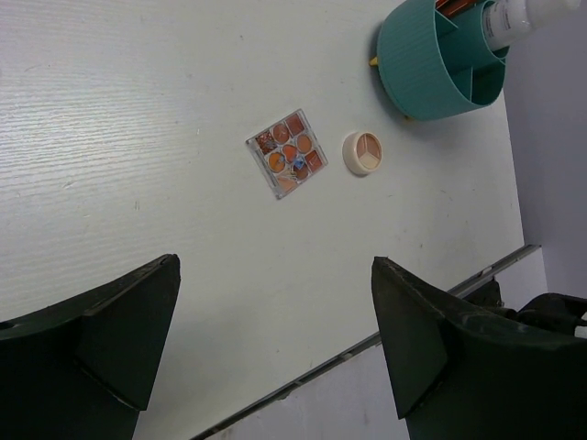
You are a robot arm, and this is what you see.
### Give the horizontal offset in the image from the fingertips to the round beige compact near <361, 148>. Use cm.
8.9 cm to the right

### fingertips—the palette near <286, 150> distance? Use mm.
Approximately 233 mm

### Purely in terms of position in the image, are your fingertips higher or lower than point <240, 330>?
Higher

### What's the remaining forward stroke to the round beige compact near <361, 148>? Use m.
Approximately 0.243 m

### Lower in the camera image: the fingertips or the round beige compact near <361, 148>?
The fingertips

